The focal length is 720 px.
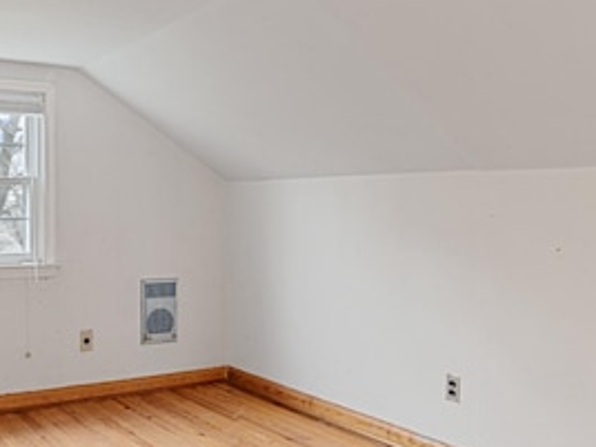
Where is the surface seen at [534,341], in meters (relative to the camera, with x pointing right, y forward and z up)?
(0.92, 3.18, -0.46)

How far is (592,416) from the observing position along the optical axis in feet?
9.86

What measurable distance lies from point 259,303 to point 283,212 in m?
0.64

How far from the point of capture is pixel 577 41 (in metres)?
2.33

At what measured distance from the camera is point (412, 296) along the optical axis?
367cm

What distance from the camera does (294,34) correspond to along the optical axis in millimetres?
2879

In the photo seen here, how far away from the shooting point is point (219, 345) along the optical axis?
4.87 m

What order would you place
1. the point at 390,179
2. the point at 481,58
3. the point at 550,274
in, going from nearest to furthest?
1. the point at 481,58
2. the point at 550,274
3. the point at 390,179

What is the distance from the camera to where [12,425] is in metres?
3.69

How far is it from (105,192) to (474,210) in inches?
85.1

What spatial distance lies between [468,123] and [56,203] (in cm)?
238

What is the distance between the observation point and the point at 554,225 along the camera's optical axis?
3103 mm

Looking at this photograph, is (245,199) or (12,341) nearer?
(12,341)

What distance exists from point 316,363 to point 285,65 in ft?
6.03

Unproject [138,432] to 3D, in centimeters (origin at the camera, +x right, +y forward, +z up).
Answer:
(-83, 370, -108)

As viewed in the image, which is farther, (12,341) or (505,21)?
(12,341)

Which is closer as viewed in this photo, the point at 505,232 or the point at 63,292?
the point at 505,232

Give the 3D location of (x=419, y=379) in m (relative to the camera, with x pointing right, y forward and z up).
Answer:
(0.54, 3.65, -0.73)

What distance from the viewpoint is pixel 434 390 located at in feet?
11.7

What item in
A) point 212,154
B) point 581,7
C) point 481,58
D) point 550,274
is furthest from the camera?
point 212,154

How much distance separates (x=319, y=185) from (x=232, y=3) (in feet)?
4.92

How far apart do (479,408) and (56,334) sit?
2313 millimetres

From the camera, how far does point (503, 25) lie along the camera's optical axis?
2.39 m
